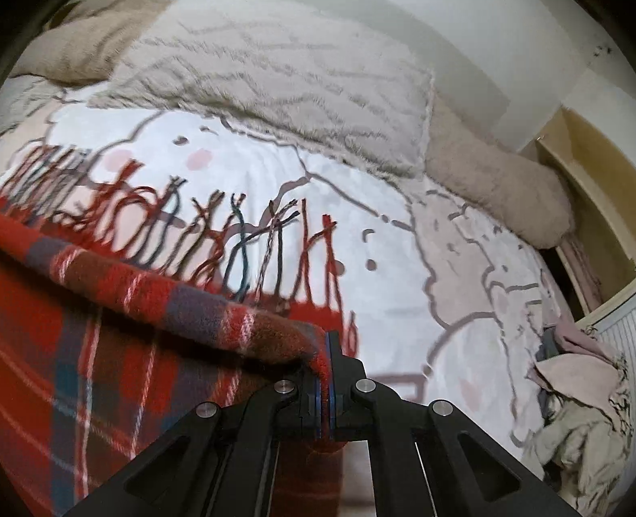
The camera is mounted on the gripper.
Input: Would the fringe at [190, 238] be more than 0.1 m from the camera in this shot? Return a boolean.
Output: True
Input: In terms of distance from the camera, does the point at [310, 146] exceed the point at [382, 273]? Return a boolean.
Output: True
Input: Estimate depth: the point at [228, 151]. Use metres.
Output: 0.328
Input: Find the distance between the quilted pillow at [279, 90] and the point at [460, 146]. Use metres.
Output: 0.504
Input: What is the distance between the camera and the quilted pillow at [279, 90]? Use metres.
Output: 0.367
